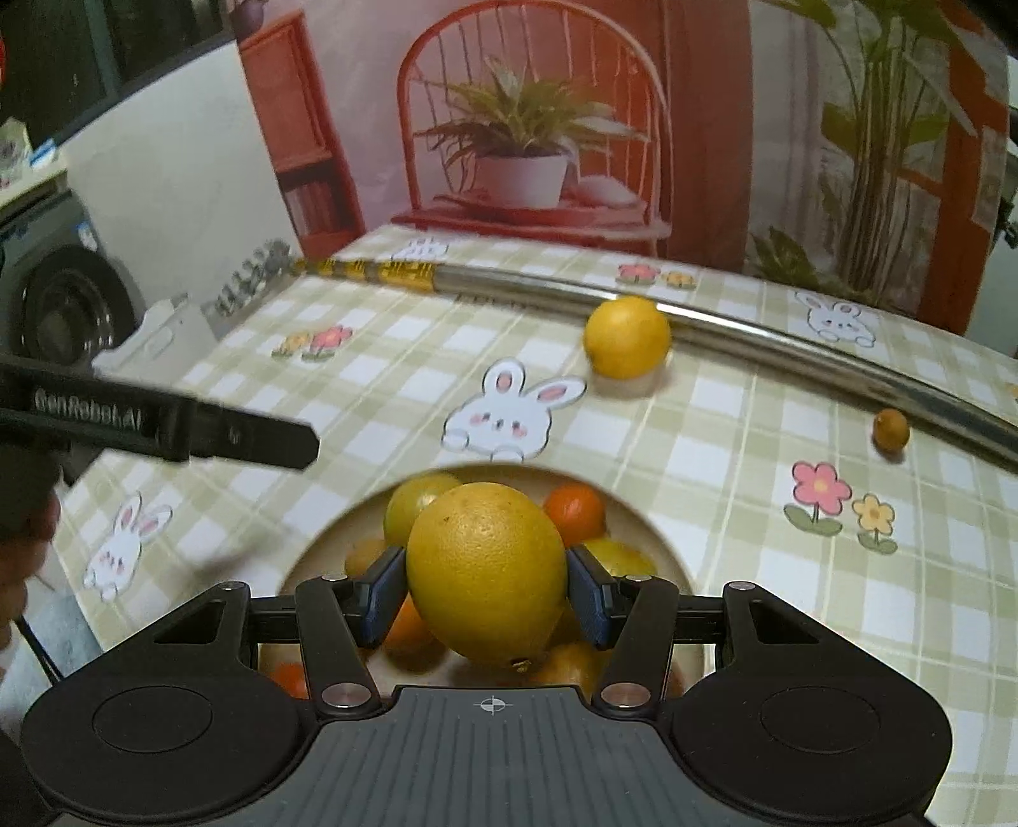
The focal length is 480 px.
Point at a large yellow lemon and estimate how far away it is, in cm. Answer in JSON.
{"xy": [486, 572], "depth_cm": 11.9}
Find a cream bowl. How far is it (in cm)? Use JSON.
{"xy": [638, 523], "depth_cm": 21.3}
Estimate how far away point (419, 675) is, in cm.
19.9
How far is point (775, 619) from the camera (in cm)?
7.3
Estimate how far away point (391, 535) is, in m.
0.21
